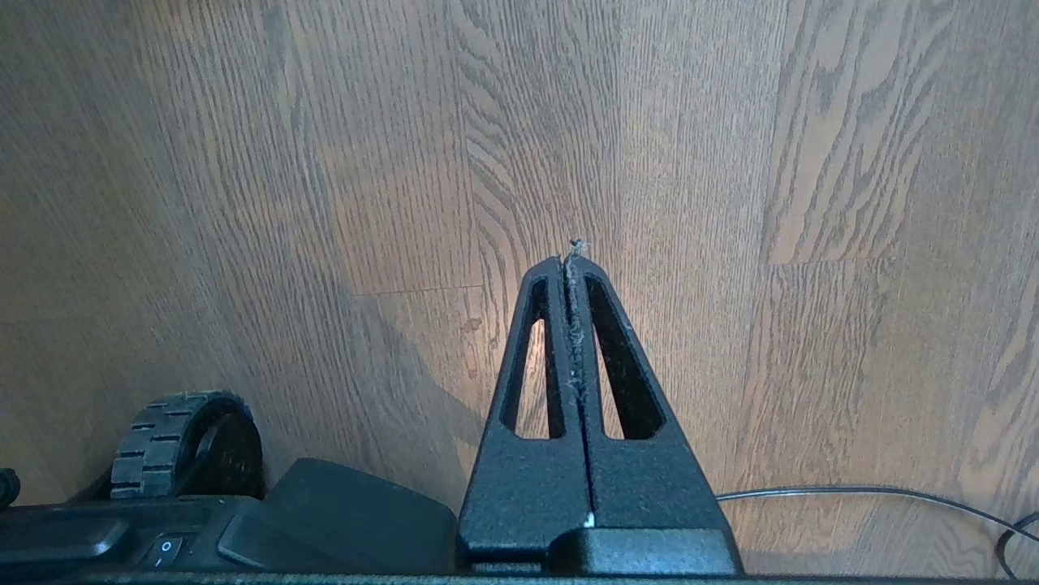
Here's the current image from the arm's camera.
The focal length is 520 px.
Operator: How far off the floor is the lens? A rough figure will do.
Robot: 443 mm
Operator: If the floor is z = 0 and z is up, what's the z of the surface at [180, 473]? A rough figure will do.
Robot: 114 mm
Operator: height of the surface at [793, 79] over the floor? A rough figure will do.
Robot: 0 mm
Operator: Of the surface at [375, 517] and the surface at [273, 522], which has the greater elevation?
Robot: the surface at [273, 522]
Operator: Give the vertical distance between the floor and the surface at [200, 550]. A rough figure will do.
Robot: 201 mm
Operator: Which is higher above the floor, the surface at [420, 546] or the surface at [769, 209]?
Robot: the surface at [420, 546]
